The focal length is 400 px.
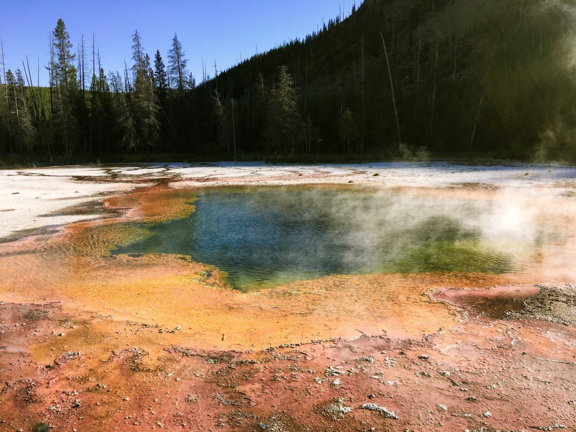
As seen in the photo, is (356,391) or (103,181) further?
(103,181)

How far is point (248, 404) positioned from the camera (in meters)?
3.30

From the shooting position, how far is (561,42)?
31219mm

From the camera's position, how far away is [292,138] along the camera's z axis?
4200cm

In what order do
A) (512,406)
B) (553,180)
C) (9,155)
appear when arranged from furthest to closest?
(9,155) > (553,180) > (512,406)

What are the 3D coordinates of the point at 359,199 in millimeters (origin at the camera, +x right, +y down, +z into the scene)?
(2777, -648, 15516)

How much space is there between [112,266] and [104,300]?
6.28 feet

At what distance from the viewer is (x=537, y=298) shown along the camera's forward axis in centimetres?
555

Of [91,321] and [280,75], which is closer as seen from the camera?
[91,321]

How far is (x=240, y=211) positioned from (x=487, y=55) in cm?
3305

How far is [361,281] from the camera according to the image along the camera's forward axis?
663cm

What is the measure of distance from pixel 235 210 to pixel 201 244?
4.72m

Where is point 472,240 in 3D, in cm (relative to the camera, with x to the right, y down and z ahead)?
(418, 55, 902)

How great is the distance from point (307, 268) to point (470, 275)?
2.83 m

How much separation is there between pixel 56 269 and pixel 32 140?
42.9 m

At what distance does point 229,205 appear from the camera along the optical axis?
49.6ft

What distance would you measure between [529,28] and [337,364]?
5111cm

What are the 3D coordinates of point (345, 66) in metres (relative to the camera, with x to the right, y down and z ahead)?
(10.25, -26.55, 70.69)

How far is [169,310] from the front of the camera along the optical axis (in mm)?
5445

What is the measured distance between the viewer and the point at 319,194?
1734 centimetres

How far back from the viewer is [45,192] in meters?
17.5

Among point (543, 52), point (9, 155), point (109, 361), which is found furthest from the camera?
point (9, 155)

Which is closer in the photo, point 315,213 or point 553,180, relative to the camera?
point 315,213
